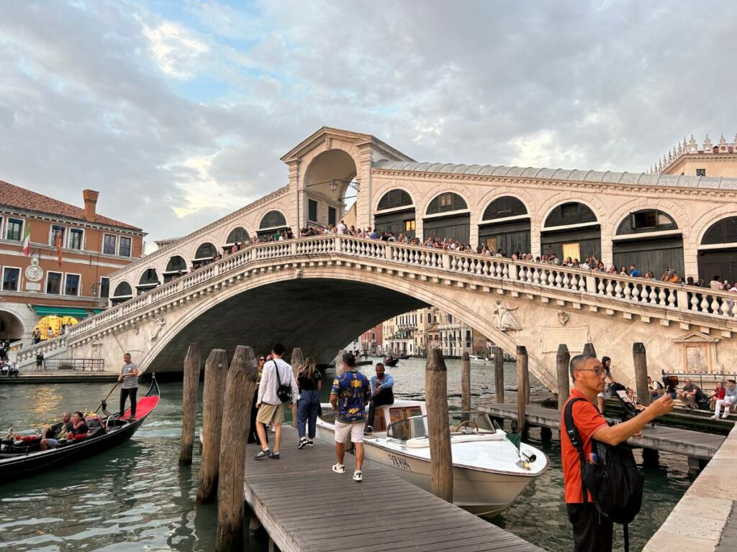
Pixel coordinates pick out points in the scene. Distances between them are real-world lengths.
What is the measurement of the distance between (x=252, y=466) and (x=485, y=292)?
9960 mm

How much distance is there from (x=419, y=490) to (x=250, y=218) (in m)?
22.3

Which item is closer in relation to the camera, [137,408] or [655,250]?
[137,408]

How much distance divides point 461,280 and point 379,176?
817cm

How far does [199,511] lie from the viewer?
22.6ft

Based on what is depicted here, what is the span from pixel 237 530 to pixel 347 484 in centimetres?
124

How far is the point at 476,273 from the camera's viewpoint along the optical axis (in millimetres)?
15312

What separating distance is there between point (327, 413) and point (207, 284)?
41.8 feet

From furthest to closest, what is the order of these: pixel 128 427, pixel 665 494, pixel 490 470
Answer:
pixel 128 427
pixel 665 494
pixel 490 470

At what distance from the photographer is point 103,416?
11.2 metres

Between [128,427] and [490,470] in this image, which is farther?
[128,427]

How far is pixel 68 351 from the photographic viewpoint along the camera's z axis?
25156 millimetres

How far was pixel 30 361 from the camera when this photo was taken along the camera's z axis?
24.2 m

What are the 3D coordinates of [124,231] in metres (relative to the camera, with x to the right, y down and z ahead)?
(-15.59, -2.87, 34.00)

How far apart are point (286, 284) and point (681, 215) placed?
44.8 feet

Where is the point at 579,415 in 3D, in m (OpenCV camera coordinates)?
(1.15, 0.77, 2.92)

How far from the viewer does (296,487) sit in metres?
5.84

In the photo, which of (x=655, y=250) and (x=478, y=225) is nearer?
(x=655, y=250)

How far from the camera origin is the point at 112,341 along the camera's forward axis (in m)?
24.7

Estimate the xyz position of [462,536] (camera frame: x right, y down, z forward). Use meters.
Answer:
(0.78, 2.18, 4.45)

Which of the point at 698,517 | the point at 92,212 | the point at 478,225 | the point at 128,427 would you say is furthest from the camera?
the point at 92,212

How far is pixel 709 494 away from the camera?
3.99 m

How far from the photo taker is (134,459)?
9.80 meters
